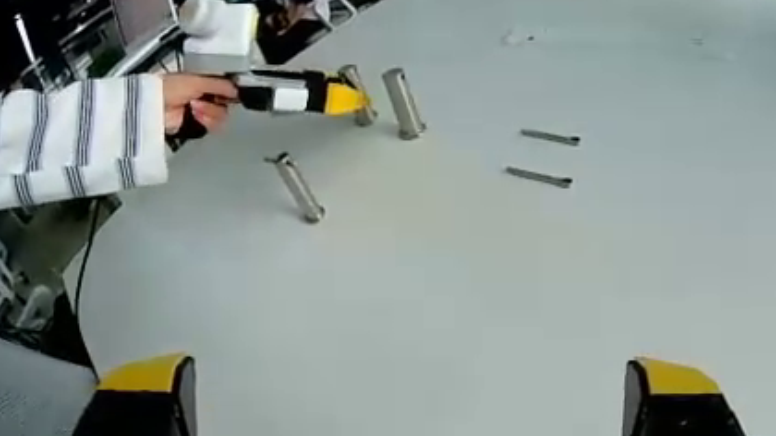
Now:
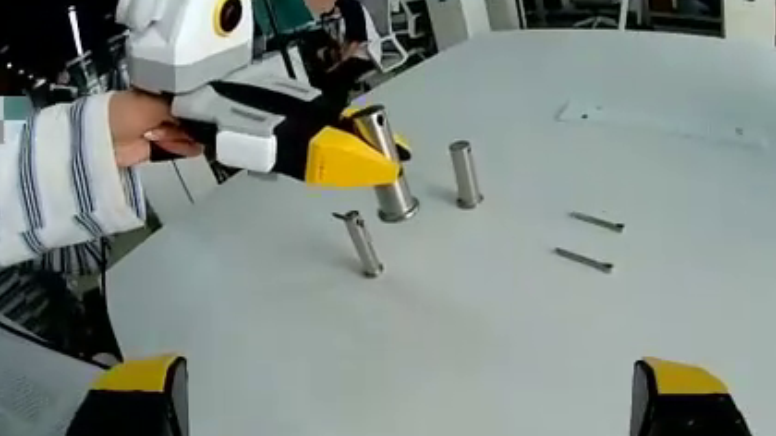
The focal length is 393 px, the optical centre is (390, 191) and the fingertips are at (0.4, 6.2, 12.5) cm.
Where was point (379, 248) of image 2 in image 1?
[317, 190]
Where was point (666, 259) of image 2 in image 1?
[630, 171]
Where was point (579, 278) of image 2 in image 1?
[535, 196]
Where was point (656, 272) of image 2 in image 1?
[620, 185]
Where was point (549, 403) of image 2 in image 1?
[510, 342]
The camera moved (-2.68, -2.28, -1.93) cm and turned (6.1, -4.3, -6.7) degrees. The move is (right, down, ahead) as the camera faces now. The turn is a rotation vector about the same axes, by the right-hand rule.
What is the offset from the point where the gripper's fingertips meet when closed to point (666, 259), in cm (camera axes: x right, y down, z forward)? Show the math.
Match in image 1: (630, 171)
Lens distortion: too large to triangulate
Depth by eye ≈ 25.0 cm
Right of the camera ≈ 21.7 cm
Down from the camera ≈ 5.3 cm
Offset = (right, down, depth) - fingertips = (21.7, 5.3, 25.0) - (0.4, 6.2, 12.5) = (21.3, -0.9, 12.5) cm
Between the fingers? no
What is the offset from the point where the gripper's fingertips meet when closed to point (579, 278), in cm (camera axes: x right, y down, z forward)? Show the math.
Match in image 1: (535, 196)
Lens distortion: too large to triangulate
Depth by eye ≈ 26.9 cm
Right of the camera ≈ 14.4 cm
Down from the camera ≈ 6.6 cm
Offset = (right, down, depth) - fingertips = (14.4, 6.6, 26.9) - (0.4, 6.2, 12.5) = (14.0, 0.4, 14.4) cm
Between the fingers? no
